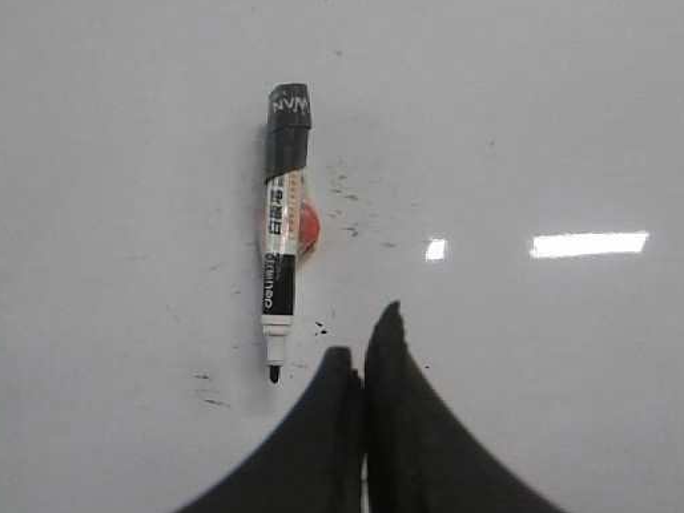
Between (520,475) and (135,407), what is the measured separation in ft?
0.618

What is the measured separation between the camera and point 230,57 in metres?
0.337

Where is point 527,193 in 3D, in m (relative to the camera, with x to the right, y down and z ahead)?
(0.093, -0.032, 0.322)

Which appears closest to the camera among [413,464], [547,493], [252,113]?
[413,464]

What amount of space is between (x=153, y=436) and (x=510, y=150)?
225 millimetres

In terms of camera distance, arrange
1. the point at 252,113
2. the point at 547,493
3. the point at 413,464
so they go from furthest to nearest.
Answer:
the point at 252,113
the point at 547,493
the point at 413,464

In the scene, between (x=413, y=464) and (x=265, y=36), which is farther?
(x=265, y=36)

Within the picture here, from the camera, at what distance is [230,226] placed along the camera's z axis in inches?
13.00

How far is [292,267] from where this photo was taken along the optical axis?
30.2 cm

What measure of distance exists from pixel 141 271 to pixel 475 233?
0.550ft

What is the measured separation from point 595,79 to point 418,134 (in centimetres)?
9.4

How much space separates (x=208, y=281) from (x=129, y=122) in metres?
0.091

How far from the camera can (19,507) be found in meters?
0.325

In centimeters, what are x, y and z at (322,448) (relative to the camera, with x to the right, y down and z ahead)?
(-0.2, 2.5, 8.5)

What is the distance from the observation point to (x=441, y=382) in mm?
317

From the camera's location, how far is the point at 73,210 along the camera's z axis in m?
0.336

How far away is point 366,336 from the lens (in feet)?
1.057

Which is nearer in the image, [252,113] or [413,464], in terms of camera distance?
[413,464]

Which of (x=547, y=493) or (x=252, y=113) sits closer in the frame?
(x=547, y=493)

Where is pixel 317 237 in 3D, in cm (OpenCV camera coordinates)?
(-1.2, -1.0, 32.1)

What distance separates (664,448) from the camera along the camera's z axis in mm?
307

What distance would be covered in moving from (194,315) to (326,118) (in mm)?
119

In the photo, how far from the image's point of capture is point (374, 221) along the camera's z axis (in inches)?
12.83
